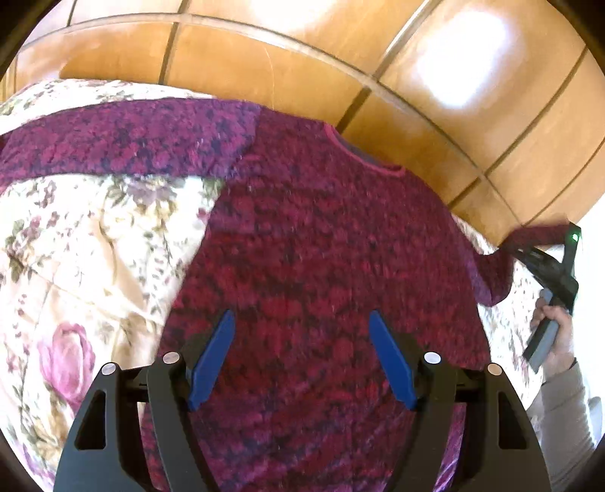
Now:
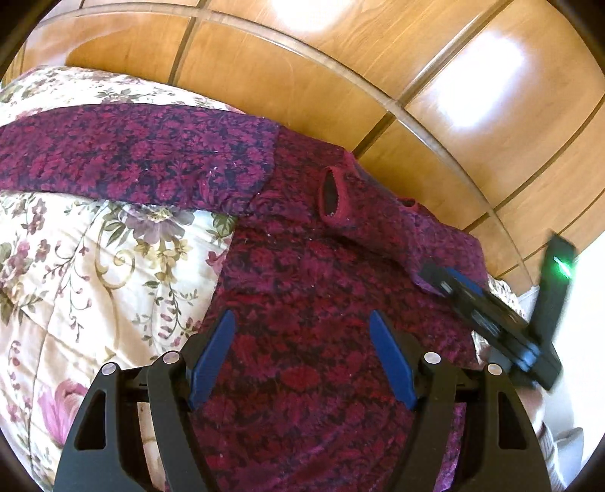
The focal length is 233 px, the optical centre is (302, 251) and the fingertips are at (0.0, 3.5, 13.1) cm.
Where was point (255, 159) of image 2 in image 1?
[238, 131]
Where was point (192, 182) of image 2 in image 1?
[182, 152]
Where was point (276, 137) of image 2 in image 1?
[258, 115]
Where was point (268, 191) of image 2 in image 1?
[250, 155]
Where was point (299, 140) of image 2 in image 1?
[280, 117]
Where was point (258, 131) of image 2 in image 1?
[241, 111]
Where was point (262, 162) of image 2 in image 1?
[245, 133]
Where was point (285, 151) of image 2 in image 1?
[266, 125]
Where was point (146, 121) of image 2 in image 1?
[141, 111]
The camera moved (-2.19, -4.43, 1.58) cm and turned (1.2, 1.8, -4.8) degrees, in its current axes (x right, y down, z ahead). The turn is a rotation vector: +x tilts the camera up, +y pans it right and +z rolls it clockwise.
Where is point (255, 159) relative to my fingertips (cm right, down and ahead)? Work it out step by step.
Match in image 1: (238, 131)
Lens distortion: too large to triangulate
Depth ≈ 21.9 cm
Right of the camera ≈ -4.7 cm
Down from the camera ≈ -9.3 cm
Offset = (right, down, depth) − fingertips = (-4.7, -9.3, 21.9) − (0.0, 3.5, 13.1) = (-4.7, -12.8, 8.8) cm
Is that point where the fingertips would close? no
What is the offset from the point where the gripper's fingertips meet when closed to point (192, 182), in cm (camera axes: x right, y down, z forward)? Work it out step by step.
Match in image 1: (182, 152)
Lens distortion: too large to triangulate
Depth ≈ 17.2 cm
Right of the camera ≈ -9.1 cm
Down from the camera ≈ -5.7 cm
Offset = (right, down, depth) − fingertips = (-9.1, -5.7, 17.2) − (0.0, 3.5, 13.1) = (-9.1, -9.2, 4.1) cm
Is that point where the fingertips would close? no
